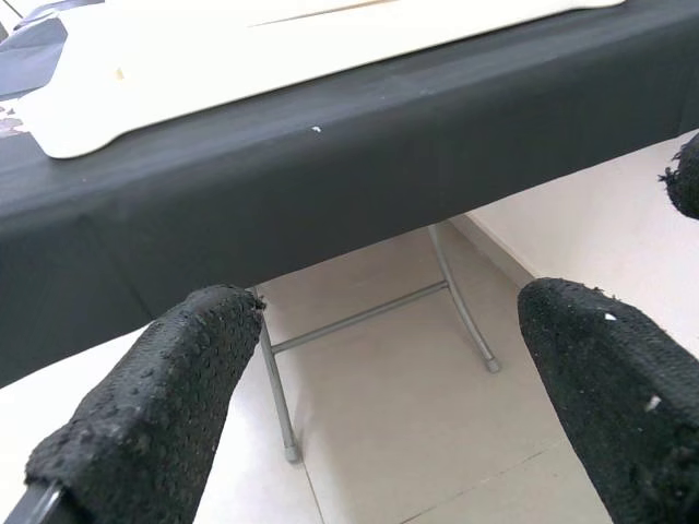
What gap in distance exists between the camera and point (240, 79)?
32.8 cm

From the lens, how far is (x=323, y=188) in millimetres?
304

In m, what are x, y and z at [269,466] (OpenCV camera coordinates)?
(-0.153, 0.374, 0.801)

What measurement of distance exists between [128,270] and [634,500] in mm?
293

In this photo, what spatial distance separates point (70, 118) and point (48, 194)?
0.06 meters

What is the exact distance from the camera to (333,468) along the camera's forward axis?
0.79 meters

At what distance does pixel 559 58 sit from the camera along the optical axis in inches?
12.98

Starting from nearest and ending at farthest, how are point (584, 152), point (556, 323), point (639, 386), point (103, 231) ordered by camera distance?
1. point (639, 386)
2. point (556, 323)
3. point (103, 231)
4. point (584, 152)

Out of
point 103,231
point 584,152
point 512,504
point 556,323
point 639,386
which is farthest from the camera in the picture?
point 512,504

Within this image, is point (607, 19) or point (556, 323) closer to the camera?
point (556, 323)

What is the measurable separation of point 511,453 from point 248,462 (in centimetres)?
47.1

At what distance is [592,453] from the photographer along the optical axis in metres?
0.07

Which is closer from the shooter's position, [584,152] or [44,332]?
[44,332]

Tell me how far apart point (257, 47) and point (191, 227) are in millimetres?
141

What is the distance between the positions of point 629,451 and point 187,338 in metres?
0.07

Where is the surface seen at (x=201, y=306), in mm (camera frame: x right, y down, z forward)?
(-29, 9, 84)

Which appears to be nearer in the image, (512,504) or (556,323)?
(556,323)

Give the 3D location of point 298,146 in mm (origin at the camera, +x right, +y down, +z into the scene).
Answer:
(-36, -73, 289)

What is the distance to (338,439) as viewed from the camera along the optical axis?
818mm

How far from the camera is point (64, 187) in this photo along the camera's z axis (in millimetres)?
268

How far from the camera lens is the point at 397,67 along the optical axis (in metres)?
0.36

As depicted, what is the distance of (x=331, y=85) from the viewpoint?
345 mm

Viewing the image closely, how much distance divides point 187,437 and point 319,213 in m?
0.25
